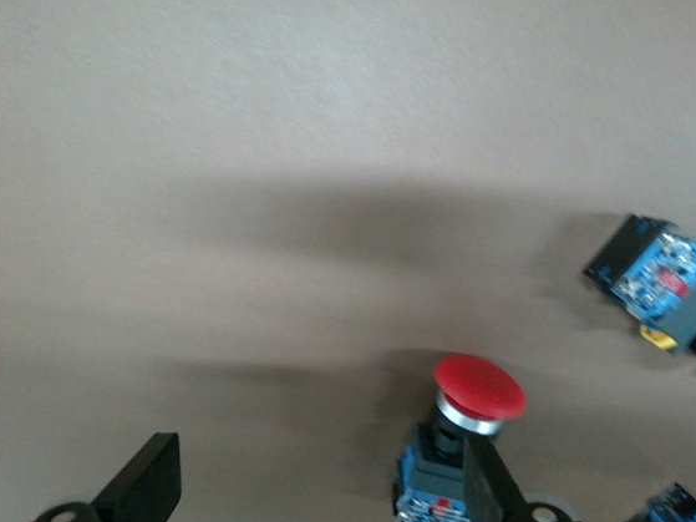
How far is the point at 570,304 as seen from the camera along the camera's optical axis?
0.213 m

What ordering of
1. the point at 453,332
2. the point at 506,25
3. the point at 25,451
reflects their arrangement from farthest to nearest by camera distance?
the point at 25,451 > the point at 453,332 > the point at 506,25

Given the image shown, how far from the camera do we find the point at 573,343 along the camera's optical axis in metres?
0.217

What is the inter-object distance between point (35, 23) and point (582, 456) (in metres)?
0.307

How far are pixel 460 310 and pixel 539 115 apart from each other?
0.088 m

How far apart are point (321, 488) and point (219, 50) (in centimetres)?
20.6

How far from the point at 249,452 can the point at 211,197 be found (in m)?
0.125

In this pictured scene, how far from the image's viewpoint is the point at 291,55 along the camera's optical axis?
19.2 cm

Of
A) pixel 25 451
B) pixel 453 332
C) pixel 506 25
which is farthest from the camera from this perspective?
pixel 25 451

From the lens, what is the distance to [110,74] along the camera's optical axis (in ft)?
0.645

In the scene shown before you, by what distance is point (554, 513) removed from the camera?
0.102m

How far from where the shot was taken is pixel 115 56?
0.639 ft

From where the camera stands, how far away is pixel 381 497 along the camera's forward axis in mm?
239

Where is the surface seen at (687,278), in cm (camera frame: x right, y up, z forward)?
(12.7, -0.7, 17.7)

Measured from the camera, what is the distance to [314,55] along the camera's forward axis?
192 mm

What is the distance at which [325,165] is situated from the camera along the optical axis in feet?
0.662

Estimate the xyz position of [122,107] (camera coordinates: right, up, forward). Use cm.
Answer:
(-9.3, 6.3, 19.9)

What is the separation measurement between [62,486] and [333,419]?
0.143 m

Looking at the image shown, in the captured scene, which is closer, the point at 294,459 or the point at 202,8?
the point at 202,8

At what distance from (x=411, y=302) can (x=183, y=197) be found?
109mm

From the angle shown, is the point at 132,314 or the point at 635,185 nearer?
the point at 635,185

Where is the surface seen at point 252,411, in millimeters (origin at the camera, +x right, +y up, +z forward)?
(-46, -72, 230)

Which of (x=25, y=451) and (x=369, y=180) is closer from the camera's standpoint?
(x=369, y=180)
